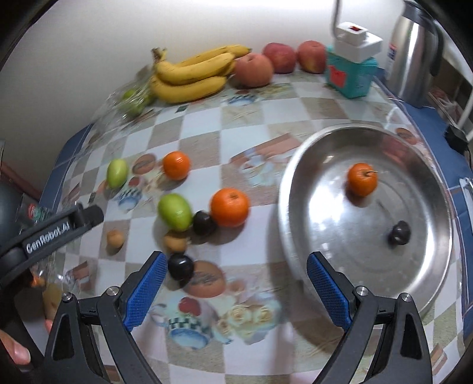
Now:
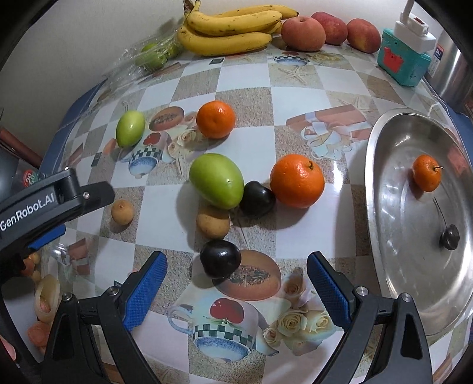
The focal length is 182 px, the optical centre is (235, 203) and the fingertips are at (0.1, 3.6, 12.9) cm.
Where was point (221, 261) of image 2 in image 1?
[180, 267]
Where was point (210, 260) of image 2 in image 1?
[173, 267]
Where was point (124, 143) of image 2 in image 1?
[114, 185]
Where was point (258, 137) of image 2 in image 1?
[207, 176]
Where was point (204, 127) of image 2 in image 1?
[167, 173]
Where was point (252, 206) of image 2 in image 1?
[199, 228]
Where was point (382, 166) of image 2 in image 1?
[310, 182]
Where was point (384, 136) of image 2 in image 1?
[310, 157]
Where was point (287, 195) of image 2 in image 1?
[220, 219]
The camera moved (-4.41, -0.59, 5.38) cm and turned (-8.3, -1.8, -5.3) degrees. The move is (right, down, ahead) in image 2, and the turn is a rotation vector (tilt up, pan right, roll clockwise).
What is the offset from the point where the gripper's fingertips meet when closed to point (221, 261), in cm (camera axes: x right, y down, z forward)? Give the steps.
Same point in image 1: (180, 267)
Lens distortion: too large to triangulate
Estimated depth ≈ 11.8 cm
Right of the camera ≈ -0.9 cm
Down from the camera ≈ 4.0 cm
From the fingertips = (right, down, depth) − fingertips = (-0.9, 4.0, 11.8) − (0.1, 3.6, 12.9) = (-1.0, 0.4, -1.1) cm
Between the fingers? yes
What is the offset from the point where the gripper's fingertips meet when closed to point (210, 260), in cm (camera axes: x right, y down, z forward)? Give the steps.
Same point in image 1: (173, 267)
Lens distortion: too large to triangulate
Estimated depth ≈ 11.8 cm
Right of the camera ≈ -1.7 cm
Down from the camera ≈ 3.9 cm
From the fingertips = (right, down, depth) − fingertips = (-1.7, 3.9, 11.8) − (0.1, 3.6, 12.9) = (-1.8, 0.3, -1.1) cm
Between the fingers? yes
